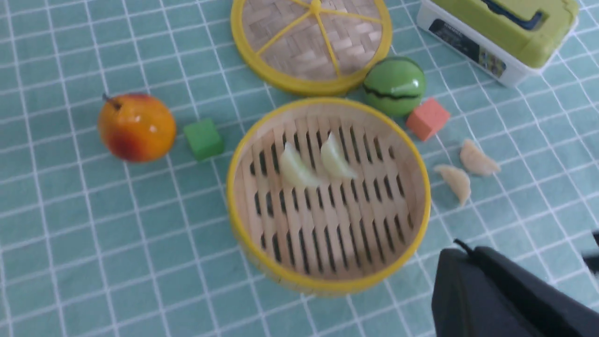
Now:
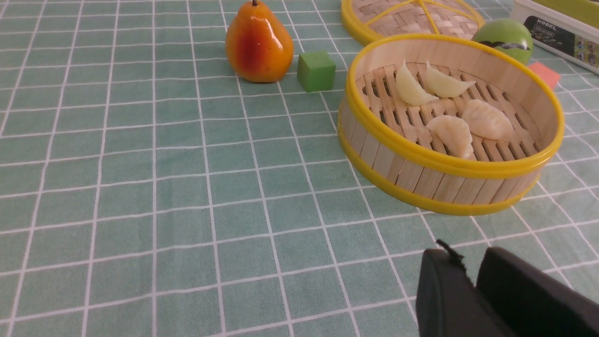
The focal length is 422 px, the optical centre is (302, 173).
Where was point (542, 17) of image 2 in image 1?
[448, 22]
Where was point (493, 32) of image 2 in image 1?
[382, 78]
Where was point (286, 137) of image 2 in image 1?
[179, 230]
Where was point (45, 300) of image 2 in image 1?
out of view
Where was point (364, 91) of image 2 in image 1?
[252, 170]
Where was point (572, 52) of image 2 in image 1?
[476, 60]
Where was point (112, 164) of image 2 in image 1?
[17, 293]
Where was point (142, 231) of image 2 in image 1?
out of view
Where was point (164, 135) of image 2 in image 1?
[58, 247]
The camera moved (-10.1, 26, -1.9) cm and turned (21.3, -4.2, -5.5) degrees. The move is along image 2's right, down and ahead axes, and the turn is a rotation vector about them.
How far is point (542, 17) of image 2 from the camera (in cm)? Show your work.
In image 1: (448, 22)
Lens distortion: small
With the camera's turn undone = (448, 22) rotated by (-21.3, 4.2, 5.5) degrees = (481, 198)
Shift in y = 198 - 17 = 181 px
Pixels from centre = 198 - 173 = 25 px
Depth = (focal length * move down - pixels from centre * move ahead) / shift = (422 * 26 - 25 * (-1.9)) / 181 = (10972 - (-47.5)) / 181 = 11019.5 / 181 = 60.9 cm
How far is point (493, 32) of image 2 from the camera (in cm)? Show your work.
In image 1: (382, 78)
Lens distortion: small
With the camera's turn undone = (382, 78) rotated by (-21.3, 4.2, 5.5) degrees = (415, 246)
Shift in y = 246 - 32 = 214 px
Pixels from centre = 246 - 173 = 73 px
Depth = (focal length * move down - pixels from centre * move ahead) / shift = (422 * 26 - 73 * (-1.9)) / 214 = (10972 - (-138.7)) / 214 = 11110.7 / 214 = 51.9 cm
